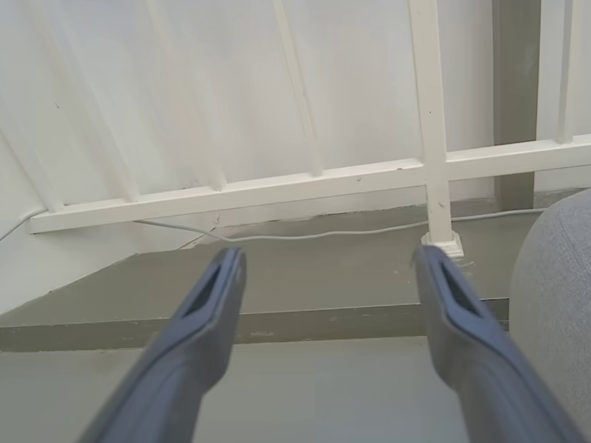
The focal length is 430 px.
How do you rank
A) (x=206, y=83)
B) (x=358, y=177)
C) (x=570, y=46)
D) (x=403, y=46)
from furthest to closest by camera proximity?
(x=206, y=83)
(x=403, y=46)
(x=358, y=177)
(x=570, y=46)

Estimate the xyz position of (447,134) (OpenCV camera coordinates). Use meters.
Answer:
(0.341, -0.194, 0.928)

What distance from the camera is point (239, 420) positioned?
26.30 inches

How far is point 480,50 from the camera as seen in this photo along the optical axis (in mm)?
830

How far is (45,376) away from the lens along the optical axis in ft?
2.866

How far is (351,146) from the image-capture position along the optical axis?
38.83 inches

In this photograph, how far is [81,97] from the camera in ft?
2.596

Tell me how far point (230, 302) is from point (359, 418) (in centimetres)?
60.3

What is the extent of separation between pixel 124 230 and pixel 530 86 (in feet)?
3.142

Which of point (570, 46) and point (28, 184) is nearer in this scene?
point (570, 46)

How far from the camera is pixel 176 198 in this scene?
2.756ft

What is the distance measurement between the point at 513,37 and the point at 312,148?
426mm

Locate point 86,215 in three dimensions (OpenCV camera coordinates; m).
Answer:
(-0.433, -0.012, 0.900)

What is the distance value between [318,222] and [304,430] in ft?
1.627

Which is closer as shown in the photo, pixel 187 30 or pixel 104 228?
pixel 187 30

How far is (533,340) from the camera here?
15.24 inches

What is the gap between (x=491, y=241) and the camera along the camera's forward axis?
781mm

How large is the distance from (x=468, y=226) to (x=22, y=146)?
2.999 ft

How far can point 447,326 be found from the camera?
8.0 centimetres

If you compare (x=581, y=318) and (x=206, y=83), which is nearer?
(x=581, y=318)

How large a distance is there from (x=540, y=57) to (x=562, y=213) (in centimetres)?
51.4

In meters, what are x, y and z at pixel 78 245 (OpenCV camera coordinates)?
(-0.510, 0.058, 1.020)

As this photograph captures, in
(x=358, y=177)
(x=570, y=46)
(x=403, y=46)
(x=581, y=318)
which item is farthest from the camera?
(x=403, y=46)
